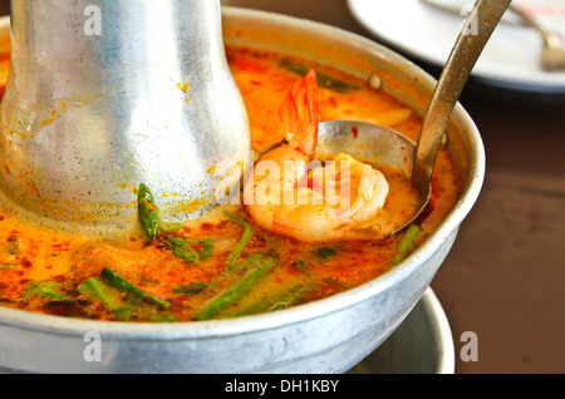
- Would you say the shrimp near (314, 182) is wider than 3 cm?
- yep
- Does the shrimp tail near (301, 114) have a width larger than 3 cm?
- nope
- Looking at this picture, how long is the shrimp tail near (301, 114) (cm)?
- 2.9 cm
- What distance is the shrimp tail near (301, 114) from the camera at (cm)?
- 39.4 cm
- What is the Euclidean distance between the shrimp near (314, 182) and the shrimp tail near (301, 114) (cm)?
- 2.9 cm
